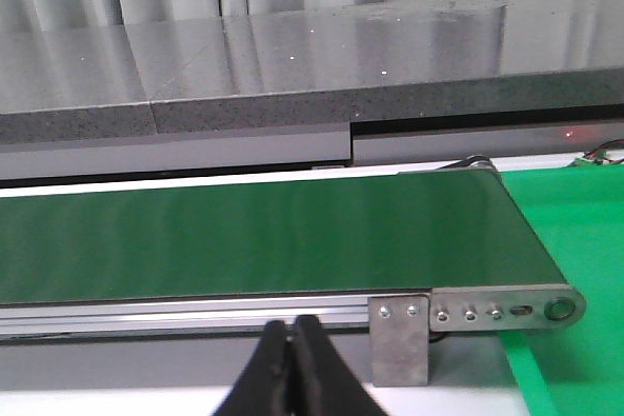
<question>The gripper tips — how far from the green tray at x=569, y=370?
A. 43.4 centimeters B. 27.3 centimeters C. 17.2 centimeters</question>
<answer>B.</answer>
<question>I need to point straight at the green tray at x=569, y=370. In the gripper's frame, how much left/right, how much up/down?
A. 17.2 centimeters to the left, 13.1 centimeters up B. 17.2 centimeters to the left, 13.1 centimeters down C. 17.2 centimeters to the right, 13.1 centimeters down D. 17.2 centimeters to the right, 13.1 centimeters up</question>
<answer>C.</answer>
